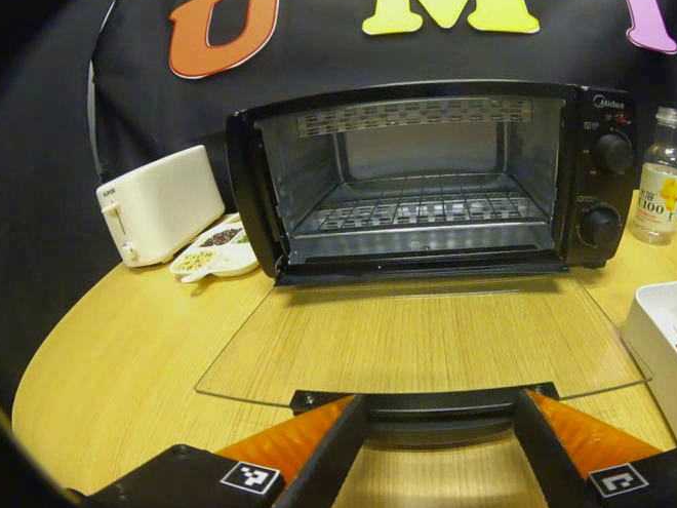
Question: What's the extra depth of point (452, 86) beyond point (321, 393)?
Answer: 1.1 inches

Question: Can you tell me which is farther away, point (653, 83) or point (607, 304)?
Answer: point (653, 83)

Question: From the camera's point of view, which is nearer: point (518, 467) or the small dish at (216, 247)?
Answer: point (518, 467)

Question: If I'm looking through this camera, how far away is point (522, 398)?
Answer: 4.5 inches

